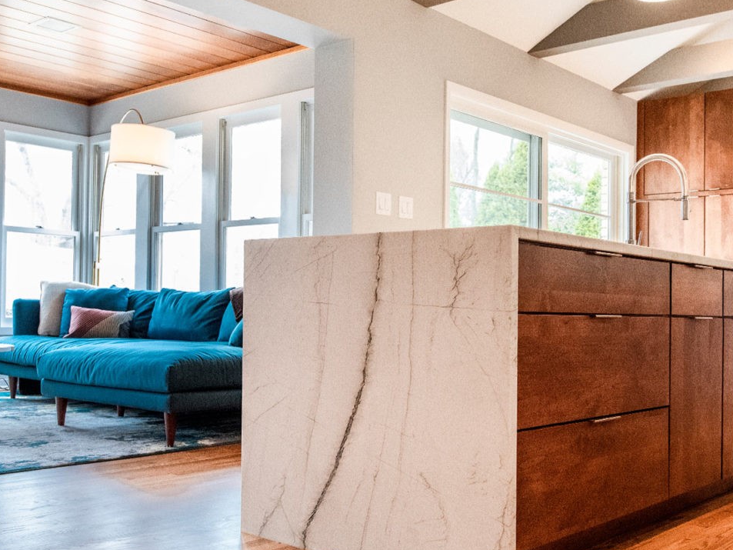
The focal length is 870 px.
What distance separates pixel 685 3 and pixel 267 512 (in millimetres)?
3914

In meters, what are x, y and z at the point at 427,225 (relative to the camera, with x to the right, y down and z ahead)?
(0.33, -0.27, 4.68)

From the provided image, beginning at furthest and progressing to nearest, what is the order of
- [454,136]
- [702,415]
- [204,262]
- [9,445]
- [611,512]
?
[204,262] > [454,136] > [9,445] > [702,415] > [611,512]

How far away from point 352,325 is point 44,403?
13.0ft

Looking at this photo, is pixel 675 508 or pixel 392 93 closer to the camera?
pixel 675 508

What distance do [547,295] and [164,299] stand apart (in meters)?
3.95

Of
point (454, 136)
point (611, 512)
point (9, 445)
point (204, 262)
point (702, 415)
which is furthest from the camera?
point (204, 262)

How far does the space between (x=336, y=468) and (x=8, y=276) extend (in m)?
5.59

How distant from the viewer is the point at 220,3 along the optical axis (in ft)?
12.4

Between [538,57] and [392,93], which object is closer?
[392,93]

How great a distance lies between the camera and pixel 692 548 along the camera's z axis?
238 cm

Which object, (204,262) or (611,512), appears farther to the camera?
(204,262)

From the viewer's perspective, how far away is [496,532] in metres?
1.94

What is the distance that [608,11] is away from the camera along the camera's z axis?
5155 mm

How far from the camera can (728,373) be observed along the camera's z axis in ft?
9.60

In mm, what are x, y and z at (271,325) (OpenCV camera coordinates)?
(-266, 141, 2470)

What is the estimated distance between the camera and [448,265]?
2047 mm

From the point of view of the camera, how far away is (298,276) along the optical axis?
241cm

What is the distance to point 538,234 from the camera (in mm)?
2012

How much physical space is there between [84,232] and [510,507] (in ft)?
20.5

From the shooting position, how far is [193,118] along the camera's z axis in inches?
256

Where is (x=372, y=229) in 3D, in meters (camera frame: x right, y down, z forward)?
(0.03, -0.22, 4.28)

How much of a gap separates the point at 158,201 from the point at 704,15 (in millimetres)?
4239
